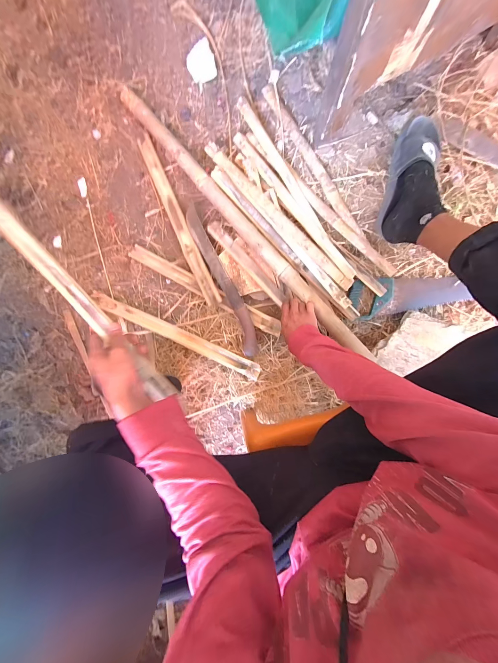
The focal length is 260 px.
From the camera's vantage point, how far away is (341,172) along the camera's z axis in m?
0.634

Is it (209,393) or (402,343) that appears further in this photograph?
(209,393)

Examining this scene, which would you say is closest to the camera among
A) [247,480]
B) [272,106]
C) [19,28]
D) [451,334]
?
[247,480]

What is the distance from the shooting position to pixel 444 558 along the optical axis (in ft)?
0.558

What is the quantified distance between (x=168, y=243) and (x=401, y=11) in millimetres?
604

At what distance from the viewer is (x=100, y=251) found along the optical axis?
2.428 feet

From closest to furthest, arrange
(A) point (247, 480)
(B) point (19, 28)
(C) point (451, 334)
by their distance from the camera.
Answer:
(A) point (247, 480) → (C) point (451, 334) → (B) point (19, 28)

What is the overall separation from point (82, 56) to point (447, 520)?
46.13 inches

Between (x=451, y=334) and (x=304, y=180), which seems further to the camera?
(x=304, y=180)

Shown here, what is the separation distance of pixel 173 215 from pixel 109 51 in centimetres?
45.9

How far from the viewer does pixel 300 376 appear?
2.215ft

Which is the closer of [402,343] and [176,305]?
[402,343]

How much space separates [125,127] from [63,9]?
341mm

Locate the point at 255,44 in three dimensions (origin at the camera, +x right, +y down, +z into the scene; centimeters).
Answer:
(1.7, -70.0, 64.3)

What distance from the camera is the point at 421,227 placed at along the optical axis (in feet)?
1.776

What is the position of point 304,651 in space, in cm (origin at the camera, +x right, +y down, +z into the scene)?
(3.8, 21.9, 18.1)

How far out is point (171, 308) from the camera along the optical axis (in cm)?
73.4

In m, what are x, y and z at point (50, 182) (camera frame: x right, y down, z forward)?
(-0.564, -0.424, 0.751)

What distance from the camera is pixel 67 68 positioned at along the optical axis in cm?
71.3

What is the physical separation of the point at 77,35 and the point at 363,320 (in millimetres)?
1063

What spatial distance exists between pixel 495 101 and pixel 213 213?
693 millimetres

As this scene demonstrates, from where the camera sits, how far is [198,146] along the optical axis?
693mm

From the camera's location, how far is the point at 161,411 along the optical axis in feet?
1.176
